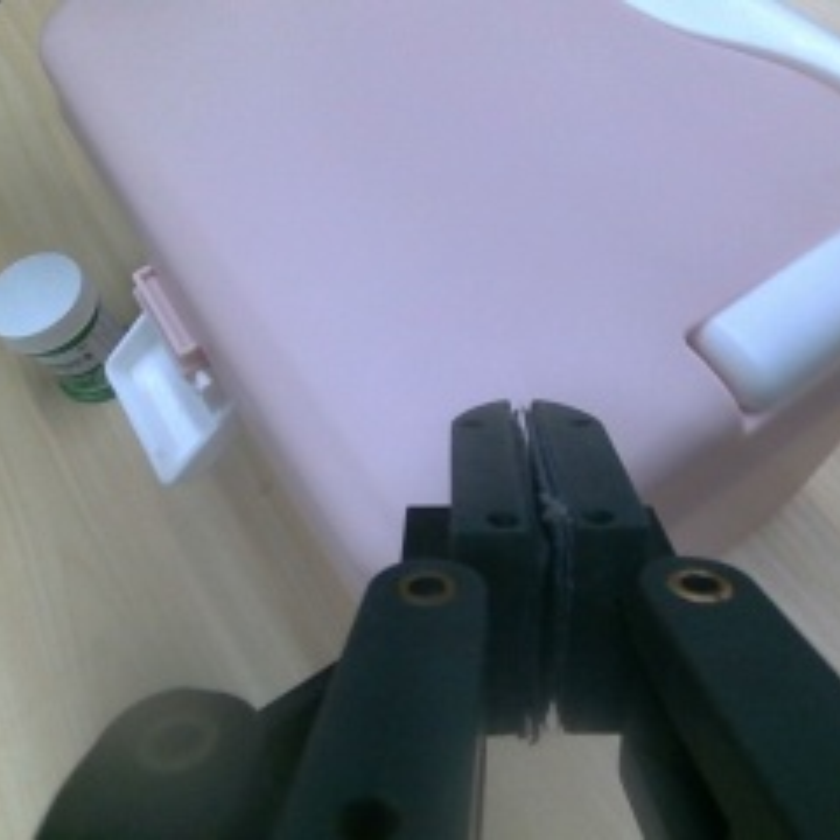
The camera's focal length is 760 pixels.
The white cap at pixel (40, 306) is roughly 1.5 in across.
